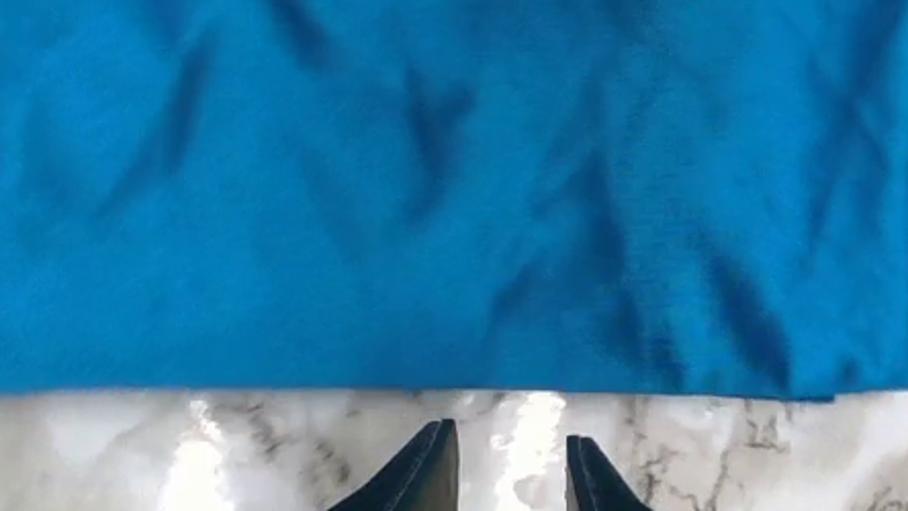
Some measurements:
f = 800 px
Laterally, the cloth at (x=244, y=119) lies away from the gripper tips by 6.0 centimetres left.
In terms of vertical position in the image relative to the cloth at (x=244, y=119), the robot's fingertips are further down.
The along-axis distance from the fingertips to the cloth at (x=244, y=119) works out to 7.3 centimetres.
